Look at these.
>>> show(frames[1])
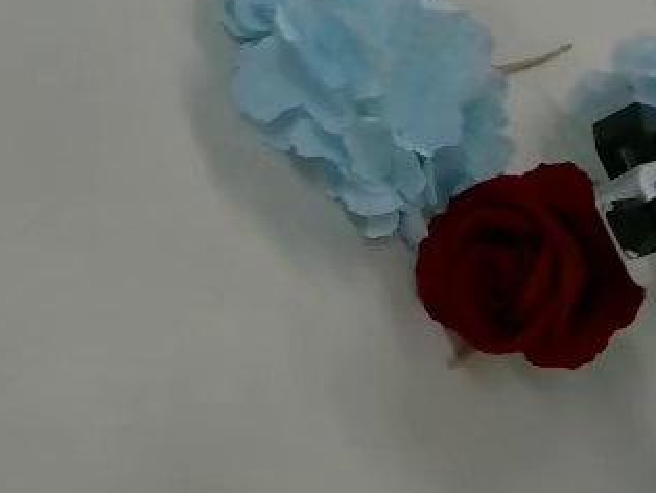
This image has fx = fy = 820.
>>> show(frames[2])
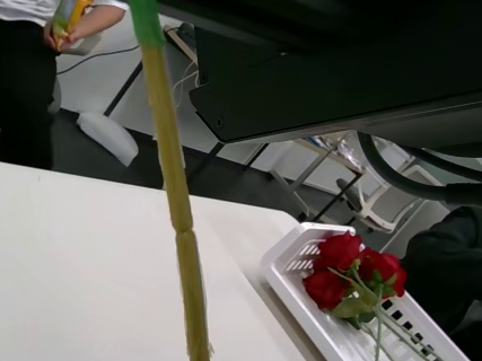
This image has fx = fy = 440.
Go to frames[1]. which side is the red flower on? right
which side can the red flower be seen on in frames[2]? right
